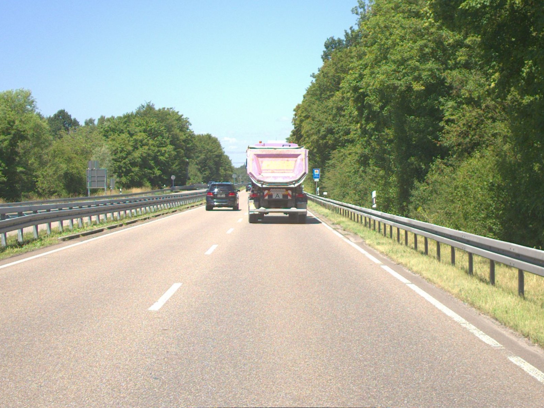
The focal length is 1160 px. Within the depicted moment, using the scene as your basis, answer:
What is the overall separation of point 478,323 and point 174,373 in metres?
4.78

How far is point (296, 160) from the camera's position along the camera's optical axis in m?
46.9

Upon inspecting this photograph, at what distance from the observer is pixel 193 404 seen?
327 inches

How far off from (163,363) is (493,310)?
5427 mm

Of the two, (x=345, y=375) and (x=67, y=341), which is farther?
(x=67, y=341)

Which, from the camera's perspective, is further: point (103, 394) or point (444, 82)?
point (444, 82)

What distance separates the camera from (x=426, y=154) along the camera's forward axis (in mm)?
49447

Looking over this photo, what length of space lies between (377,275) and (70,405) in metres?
12.5

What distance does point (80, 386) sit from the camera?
9.01 meters

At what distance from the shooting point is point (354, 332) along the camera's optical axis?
12440mm

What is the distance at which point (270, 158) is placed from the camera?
154ft

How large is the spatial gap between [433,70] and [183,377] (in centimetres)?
3802

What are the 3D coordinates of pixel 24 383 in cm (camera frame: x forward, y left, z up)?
(915, 194, -139)

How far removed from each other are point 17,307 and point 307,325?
406 centimetres

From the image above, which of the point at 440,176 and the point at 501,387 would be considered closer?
the point at 501,387

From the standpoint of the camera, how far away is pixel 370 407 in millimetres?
8199

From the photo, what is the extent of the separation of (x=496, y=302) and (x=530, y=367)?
177 inches

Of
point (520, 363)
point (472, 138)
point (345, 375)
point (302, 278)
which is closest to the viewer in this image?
point (345, 375)

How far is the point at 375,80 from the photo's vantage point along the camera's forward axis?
172 ft

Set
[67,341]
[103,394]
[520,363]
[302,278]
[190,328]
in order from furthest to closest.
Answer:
[302,278], [190,328], [67,341], [520,363], [103,394]

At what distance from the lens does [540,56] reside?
23333mm

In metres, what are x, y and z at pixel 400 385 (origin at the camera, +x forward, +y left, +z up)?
(9.15, -1.01, -1.42)

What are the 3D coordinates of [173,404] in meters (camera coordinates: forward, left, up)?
(8.29, 0.70, -1.41)
